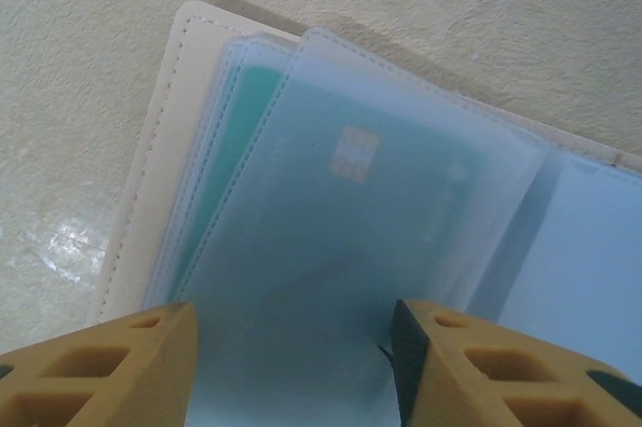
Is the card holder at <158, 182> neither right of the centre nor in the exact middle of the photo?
Yes
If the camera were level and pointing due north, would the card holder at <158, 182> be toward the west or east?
West
